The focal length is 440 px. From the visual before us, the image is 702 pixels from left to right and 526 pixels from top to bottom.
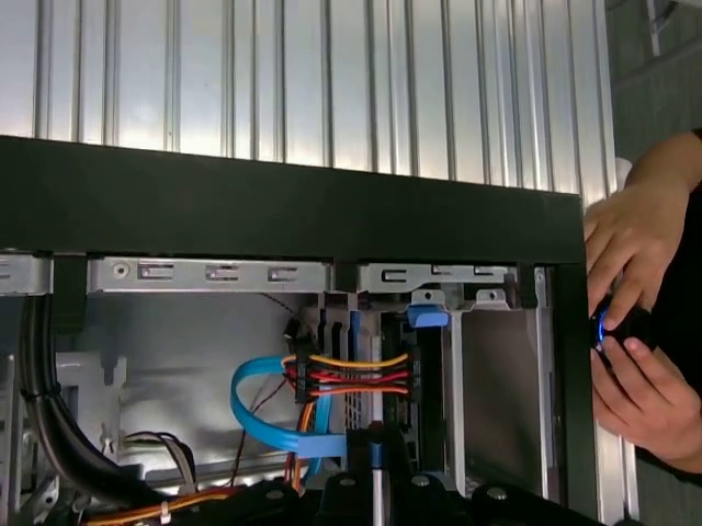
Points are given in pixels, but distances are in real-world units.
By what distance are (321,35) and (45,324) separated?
1.022 feet

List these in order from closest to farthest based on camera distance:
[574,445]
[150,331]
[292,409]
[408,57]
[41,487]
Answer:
[574,445] < [41,487] < [150,331] < [292,409] < [408,57]

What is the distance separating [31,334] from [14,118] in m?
0.204

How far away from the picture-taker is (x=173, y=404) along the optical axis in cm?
30.0

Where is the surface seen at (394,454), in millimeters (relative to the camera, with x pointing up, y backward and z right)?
(-55, -128, 13)

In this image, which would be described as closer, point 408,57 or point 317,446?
point 317,446

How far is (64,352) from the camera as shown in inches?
9.03

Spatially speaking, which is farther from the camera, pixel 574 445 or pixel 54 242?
pixel 574 445

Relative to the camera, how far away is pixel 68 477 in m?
0.172

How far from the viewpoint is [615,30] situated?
5.121 feet

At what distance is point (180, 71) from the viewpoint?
319 mm

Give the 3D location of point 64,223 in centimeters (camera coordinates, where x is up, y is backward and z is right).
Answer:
(1.4, -13.6, -9.1)

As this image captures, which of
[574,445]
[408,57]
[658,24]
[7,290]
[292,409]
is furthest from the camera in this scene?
[658,24]

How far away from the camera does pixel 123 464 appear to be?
0.286m

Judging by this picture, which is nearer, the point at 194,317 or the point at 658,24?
the point at 194,317

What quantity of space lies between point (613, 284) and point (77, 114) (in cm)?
47.1

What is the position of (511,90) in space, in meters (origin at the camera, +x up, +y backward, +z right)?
(0.178, -0.432, 0.161)

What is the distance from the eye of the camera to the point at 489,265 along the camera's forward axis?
19.8 centimetres

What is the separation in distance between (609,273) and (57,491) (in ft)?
1.498

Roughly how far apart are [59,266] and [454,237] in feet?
0.483

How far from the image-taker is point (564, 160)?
1.469 ft

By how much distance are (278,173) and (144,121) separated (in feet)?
0.667

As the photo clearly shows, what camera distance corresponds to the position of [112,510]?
201 millimetres
